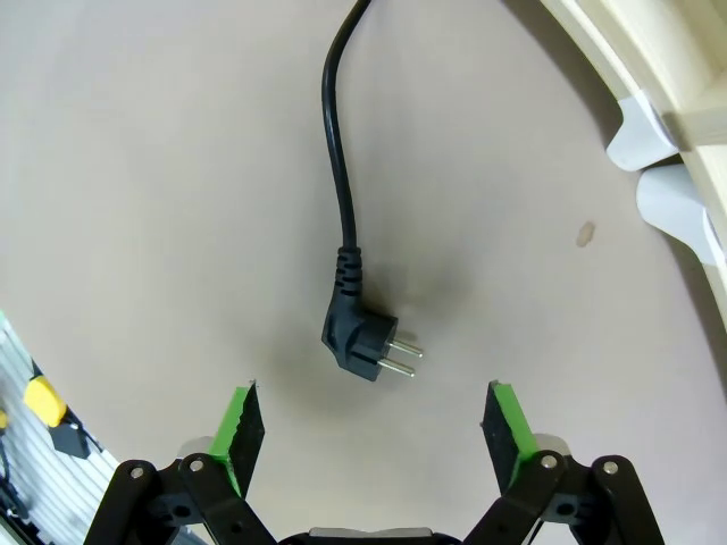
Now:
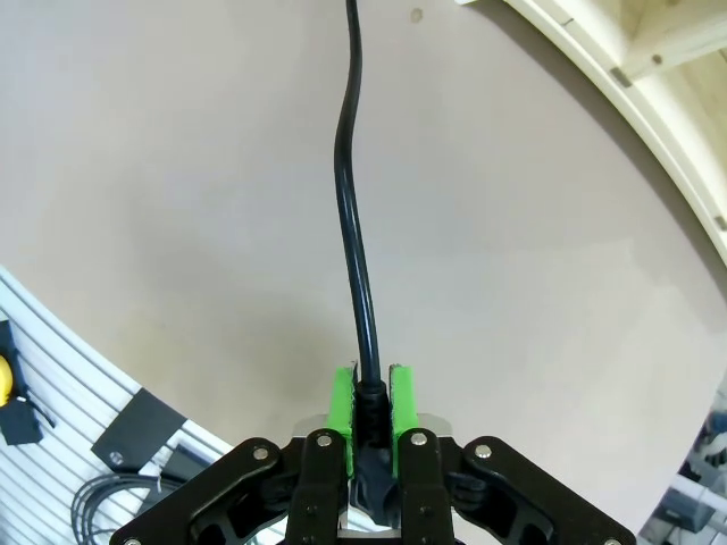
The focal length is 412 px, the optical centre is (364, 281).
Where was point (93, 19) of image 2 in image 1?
[145, 127]
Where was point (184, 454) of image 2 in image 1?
hidden
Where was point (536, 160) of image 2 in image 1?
[635, 427]
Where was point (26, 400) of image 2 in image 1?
[78, 428]
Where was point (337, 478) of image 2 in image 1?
on the gripper
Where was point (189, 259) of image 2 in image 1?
hidden
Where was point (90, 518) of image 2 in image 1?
hidden
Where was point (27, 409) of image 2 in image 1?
[78, 434]
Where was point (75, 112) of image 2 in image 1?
[125, 265]
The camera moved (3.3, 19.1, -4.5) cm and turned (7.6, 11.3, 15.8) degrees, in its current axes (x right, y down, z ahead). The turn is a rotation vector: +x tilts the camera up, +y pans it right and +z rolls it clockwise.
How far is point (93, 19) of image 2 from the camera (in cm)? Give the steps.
In image 1: (145, 127)
Lens distortion: too large to triangulate
Depth by eye ≈ 23.2 cm
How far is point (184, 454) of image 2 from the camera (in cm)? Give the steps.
In image 1: hidden, so can't triangulate
Depth by eye ≈ 39.0 cm
